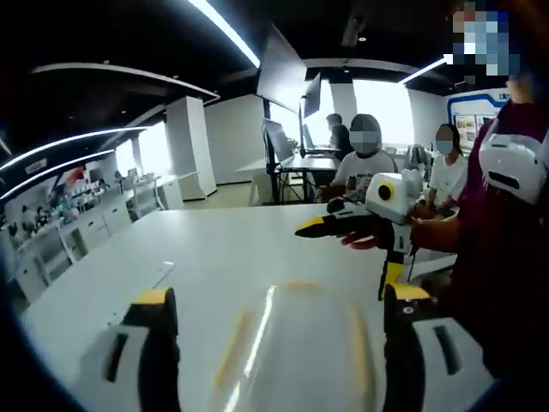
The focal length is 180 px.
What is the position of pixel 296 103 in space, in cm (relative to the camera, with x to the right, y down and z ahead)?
(11.7, -65.2, 102.8)

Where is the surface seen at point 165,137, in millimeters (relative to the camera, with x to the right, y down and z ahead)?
(-3310, -1968, 4276)

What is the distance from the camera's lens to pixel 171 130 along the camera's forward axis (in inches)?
142.96

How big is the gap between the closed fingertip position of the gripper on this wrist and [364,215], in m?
0.20

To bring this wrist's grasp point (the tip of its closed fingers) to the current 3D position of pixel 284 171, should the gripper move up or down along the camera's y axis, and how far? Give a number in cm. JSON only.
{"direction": "up", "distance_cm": 21.0}

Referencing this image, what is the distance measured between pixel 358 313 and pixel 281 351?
13.9cm

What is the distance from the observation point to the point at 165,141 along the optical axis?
4.30m

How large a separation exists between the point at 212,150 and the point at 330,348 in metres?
5.32

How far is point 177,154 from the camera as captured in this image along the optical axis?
150.10 inches

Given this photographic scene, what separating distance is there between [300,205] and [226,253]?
39.6 cm

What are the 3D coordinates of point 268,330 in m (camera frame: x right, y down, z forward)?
(-0.016, 0.202, 0.242)

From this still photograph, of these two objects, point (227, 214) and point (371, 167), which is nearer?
point (227, 214)

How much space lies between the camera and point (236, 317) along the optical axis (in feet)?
0.89

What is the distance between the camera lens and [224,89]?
4.01m

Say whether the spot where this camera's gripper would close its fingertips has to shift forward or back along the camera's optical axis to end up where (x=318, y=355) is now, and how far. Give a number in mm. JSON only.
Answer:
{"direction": "forward", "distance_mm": 60}

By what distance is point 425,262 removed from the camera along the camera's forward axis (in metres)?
0.30

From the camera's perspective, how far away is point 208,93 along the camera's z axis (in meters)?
3.84

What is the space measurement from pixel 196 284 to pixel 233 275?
92 millimetres

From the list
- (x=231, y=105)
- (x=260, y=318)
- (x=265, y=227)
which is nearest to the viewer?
(x=260, y=318)

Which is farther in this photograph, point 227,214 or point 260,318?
point 227,214

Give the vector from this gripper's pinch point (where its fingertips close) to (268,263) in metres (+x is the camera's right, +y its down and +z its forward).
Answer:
(-0.020, 0.089, 0.295)

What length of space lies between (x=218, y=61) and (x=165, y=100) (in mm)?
1881

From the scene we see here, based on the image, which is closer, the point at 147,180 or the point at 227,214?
the point at 227,214

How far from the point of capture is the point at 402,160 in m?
1.11

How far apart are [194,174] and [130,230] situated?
303.2 cm

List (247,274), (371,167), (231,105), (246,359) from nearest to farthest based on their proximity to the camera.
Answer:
(246,359) < (247,274) < (371,167) < (231,105)

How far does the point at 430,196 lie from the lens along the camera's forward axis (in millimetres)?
1117
